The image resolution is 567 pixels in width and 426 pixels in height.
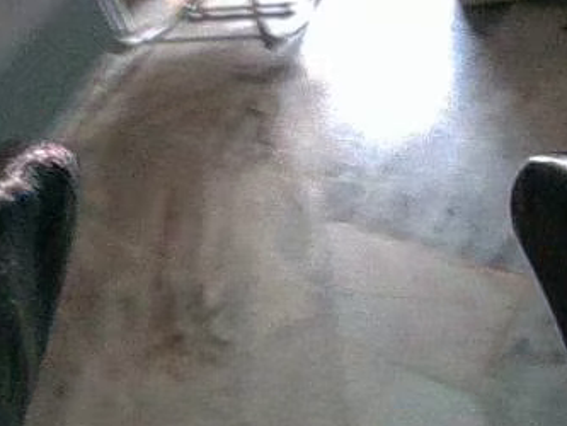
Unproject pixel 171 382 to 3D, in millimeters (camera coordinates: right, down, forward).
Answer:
(-166, 247, 1043)

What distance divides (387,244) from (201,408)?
1.285 feet

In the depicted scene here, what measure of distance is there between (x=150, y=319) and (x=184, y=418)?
0.200 m

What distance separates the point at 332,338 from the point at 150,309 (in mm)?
314

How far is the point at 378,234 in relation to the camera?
1.174 metres

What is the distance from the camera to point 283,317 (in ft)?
3.565

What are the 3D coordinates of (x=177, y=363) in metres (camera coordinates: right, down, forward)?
(-0.159, 0.225, 1.066)

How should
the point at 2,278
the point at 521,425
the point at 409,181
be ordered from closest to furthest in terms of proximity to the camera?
1. the point at 2,278
2. the point at 521,425
3. the point at 409,181

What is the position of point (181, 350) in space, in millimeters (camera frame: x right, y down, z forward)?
(-157, 208, 1081)

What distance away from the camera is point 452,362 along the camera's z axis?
0.976 meters

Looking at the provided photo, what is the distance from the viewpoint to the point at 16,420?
0.265 feet

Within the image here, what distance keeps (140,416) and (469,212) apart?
24.02 inches

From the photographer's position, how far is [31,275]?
0.081 metres

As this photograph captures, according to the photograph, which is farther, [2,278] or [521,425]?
[521,425]

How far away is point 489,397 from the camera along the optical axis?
0.933 metres

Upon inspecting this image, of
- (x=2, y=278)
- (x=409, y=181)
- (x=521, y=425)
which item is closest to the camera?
(x=2, y=278)

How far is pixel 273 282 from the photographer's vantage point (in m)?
1.146

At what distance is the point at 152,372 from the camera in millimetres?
1063

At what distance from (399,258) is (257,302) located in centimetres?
23.6

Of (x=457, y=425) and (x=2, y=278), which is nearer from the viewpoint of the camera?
(x=2, y=278)

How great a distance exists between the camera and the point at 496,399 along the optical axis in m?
0.930

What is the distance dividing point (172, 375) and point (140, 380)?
5.1cm
